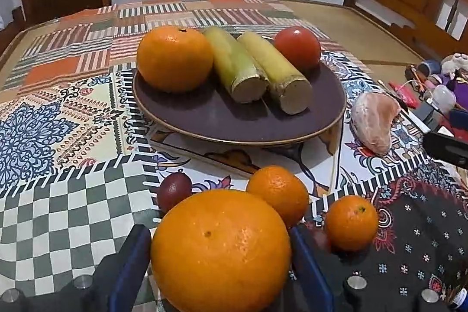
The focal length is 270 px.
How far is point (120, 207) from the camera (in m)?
0.162
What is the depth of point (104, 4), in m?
1.622
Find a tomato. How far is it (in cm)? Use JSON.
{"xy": [296, 43], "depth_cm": 23.6}
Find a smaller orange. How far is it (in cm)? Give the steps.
Position in the image: (274, 184)
Edge pixels: (257, 171), (304, 213)
Apparent span = √((304 − 257)² + (213 − 171)²) = 63 px
Physical span ≈ 3.5 cm
Depth = focal length × physical span ÷ apparent span = 270 × 3.5 ÷ 63 = 15.0 cm
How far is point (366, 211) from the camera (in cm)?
13.2
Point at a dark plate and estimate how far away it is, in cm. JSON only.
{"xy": [207, 113], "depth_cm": 21.4}
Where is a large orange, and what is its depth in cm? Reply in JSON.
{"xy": [221, 246], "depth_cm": 9.6}
